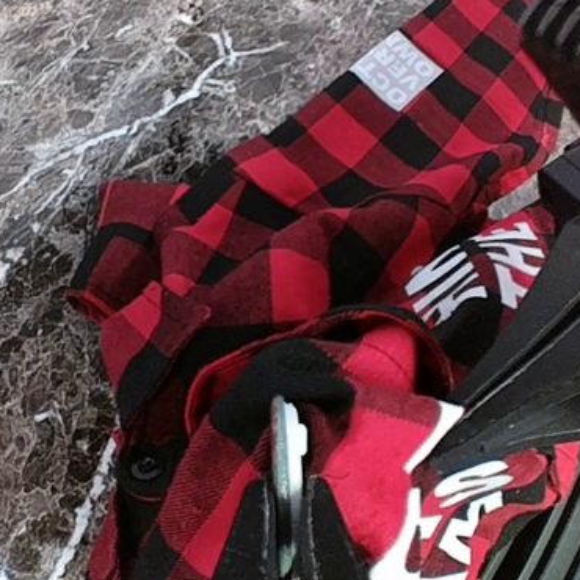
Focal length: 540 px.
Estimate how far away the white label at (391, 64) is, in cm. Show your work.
Actual span ≈ 4.9 cm
Opposite edges: (375, 48), (420, 93)
Span in the image = sqrt((420 - 375)^2 + (93 - 48)^2) = 64 px
Distance = focal length * actual span / span in the image = 540 * 4.9 / 64 = 41.3 cm
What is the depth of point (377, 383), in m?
0.138
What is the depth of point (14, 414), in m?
0.248
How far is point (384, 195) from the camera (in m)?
0.296
